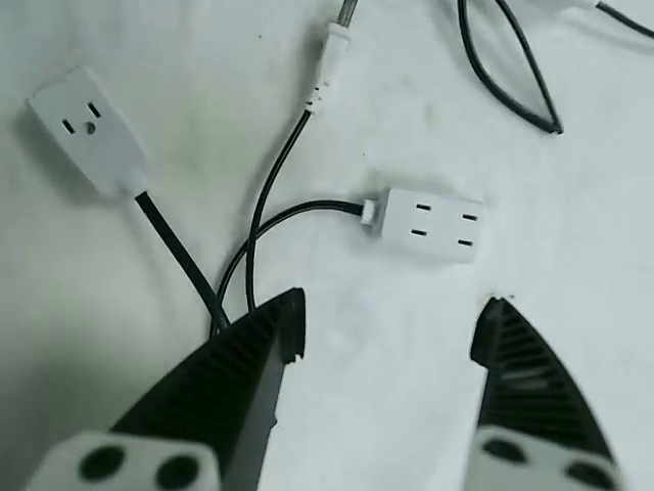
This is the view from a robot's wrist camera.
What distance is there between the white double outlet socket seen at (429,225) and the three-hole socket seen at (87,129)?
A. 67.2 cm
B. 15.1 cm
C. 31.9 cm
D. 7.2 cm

B.

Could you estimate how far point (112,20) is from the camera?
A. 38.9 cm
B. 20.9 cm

B.

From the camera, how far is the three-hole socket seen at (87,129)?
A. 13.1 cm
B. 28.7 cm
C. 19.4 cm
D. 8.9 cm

C.

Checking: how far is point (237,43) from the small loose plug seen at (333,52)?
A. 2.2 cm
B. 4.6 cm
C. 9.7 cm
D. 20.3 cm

B.

